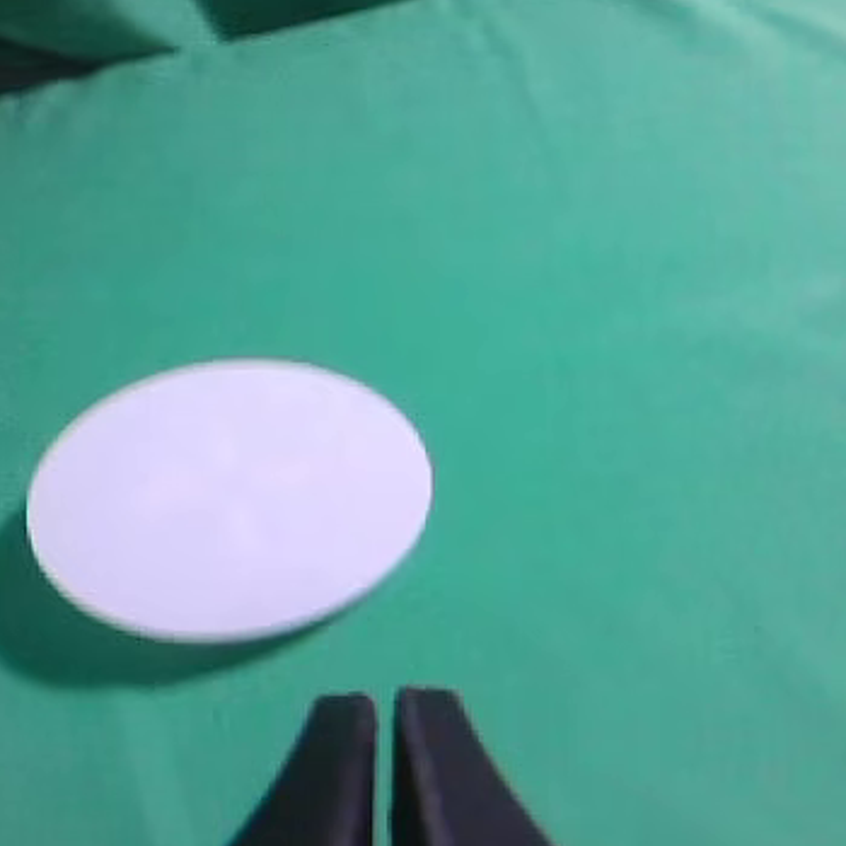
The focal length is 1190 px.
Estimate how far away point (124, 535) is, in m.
0.337
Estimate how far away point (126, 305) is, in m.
0.457
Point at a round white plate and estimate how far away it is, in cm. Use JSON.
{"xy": [230, 499], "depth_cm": 34.7}
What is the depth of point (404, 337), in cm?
40.8
